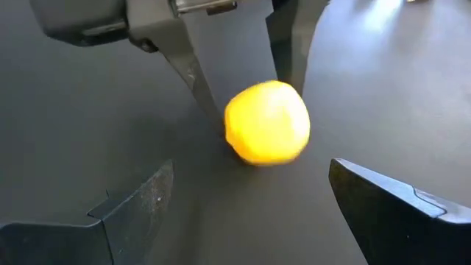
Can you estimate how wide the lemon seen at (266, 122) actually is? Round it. 5 cm
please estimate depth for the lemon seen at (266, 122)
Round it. 13 cm
